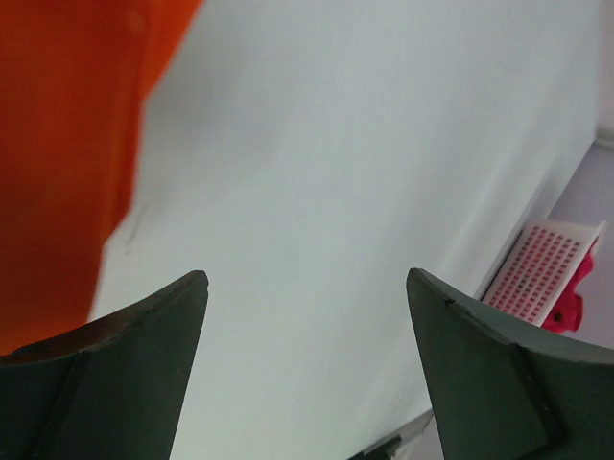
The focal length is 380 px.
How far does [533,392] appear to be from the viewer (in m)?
0.066

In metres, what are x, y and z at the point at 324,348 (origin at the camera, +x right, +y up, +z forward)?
(0.014, -0.108, 0.352)

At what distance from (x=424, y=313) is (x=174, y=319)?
3.22 inches

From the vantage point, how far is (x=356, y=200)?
0.278 metres

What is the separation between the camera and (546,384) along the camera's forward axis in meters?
0.063

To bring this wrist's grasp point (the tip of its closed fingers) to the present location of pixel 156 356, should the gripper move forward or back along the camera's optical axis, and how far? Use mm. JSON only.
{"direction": "back", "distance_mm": 49}

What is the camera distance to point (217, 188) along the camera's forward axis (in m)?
0.187

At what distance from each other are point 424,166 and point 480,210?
0.195 m

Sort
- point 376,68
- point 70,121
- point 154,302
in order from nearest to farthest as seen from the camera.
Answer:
point 154,302 < point 70,121 < point 376,68

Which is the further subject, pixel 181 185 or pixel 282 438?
pixel 282 438

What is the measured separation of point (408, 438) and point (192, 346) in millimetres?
870

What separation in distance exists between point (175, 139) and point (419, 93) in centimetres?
18.7

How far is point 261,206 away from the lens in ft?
0.703

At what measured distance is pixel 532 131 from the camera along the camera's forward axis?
0.483m

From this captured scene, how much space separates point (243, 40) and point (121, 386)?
143mm

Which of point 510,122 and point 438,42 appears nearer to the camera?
point 438,42

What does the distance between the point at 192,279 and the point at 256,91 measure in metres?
0.097

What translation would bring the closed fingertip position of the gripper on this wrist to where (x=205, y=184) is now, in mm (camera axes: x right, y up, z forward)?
(-49, 41, 33)

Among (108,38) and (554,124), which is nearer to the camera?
(108,38)

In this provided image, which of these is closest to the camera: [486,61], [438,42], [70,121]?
[70,121]

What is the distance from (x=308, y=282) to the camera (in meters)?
0.283

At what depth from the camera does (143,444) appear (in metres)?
0.093

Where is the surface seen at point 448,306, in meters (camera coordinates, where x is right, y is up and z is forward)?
(0.040, -0.021, 0.107)

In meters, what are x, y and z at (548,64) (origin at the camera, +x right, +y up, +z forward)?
(0.268, 0.190, 0.418)

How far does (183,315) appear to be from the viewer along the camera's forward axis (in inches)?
4.76

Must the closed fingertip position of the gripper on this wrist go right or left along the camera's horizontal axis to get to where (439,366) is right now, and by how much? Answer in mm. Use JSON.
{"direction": "right", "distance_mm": 41}

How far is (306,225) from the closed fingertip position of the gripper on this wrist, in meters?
0.103
